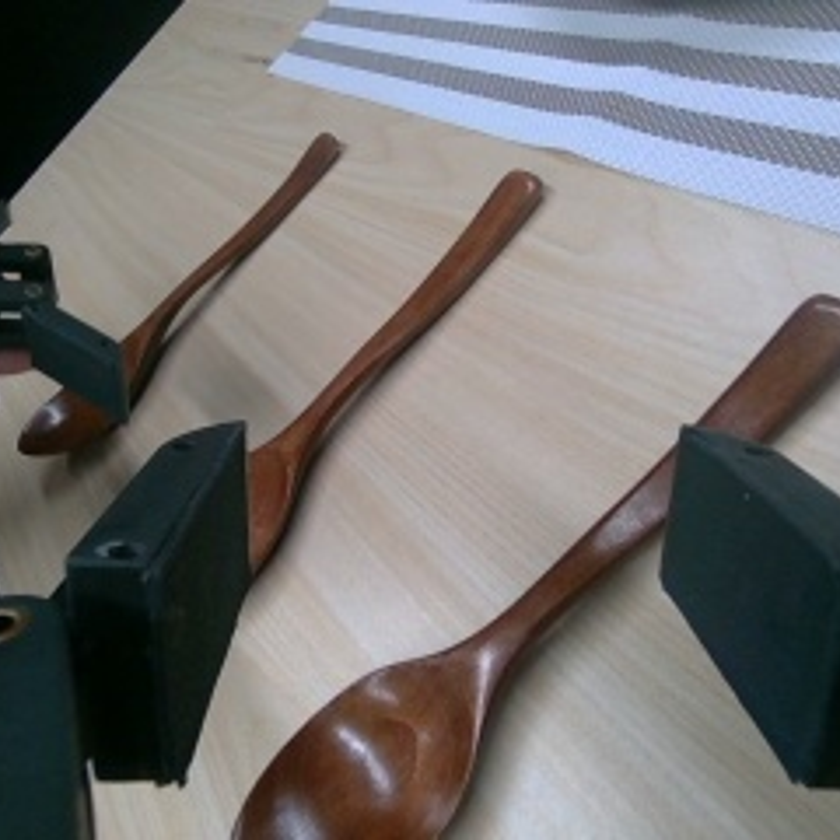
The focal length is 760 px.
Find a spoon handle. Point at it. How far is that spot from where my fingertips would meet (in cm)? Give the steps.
Where the fingertips would meet: pixel (444, 464), depth ~ 11.2 cm
Spoon handle: pixel (516, 197), depth ~ 23.9 cm
Ahead = object depth - fingertip depth = 23.9 - 11.2 = 12.7 cm
Right of the fingertips ~ 3.3 cm
Down from the fingertips ~ -7.6 cm
Total distance = sqrt(ahead**2 + right**2 + down**2) = sqrt(12.7**2 + 3.3**2 + (-7.6)**2) = 15.2 cm
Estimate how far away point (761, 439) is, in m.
0.162
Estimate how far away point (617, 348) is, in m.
0.199
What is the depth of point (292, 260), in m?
0.304
